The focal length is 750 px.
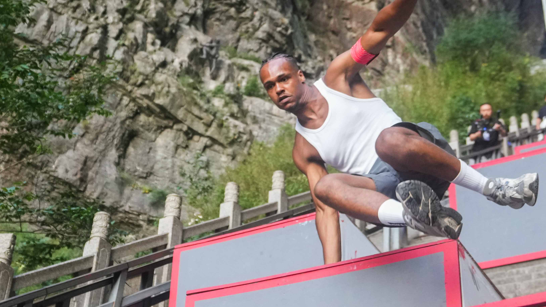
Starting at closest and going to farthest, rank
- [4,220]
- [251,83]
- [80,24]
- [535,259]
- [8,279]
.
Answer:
[8,279] < [535,259] < [4,220] < [80,24] < [251,83]

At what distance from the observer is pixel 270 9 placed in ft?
68.9

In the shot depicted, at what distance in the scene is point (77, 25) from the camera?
1591 cm

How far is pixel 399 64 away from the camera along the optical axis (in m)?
24.6

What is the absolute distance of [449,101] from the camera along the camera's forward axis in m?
18.2

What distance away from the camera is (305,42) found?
75.2 feet

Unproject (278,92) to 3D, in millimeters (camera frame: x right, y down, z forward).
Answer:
(28, -350, 4221)

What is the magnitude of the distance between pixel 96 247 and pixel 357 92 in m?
3.83

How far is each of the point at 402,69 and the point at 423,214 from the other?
21.2m

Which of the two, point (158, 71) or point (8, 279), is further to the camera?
point (158, 71)

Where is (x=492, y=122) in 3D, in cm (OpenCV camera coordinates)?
(360, -53, 1233)

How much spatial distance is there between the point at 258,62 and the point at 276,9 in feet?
7.03

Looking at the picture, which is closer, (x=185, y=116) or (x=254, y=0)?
(x=185, y=116)

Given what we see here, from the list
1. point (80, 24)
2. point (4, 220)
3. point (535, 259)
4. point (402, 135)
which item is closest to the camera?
point (402, 135)

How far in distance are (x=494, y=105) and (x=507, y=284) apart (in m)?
13.4

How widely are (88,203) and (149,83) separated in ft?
17.4

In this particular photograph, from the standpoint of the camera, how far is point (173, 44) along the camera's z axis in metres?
18.2

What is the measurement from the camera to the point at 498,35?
22892 millimetres

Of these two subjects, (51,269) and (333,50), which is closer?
(51,269)

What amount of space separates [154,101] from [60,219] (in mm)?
7264

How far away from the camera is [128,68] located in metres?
16.3

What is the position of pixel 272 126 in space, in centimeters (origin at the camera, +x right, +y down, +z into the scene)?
(-1, -68, 1857)

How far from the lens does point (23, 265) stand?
10.1 meters
